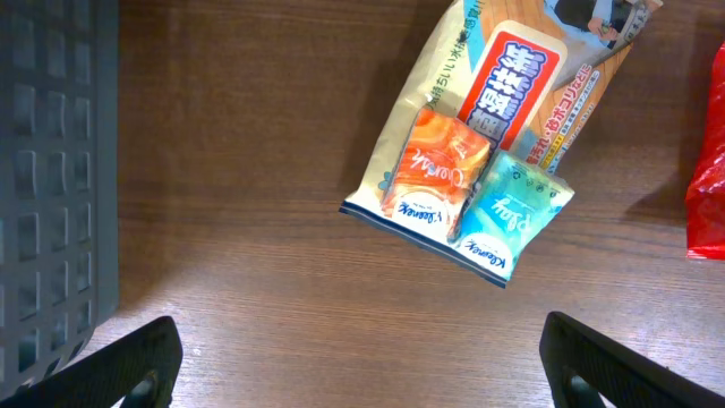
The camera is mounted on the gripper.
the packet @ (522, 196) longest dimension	7.3 cm.
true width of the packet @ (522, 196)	4.5 cm.
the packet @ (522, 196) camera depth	22.9 cm.
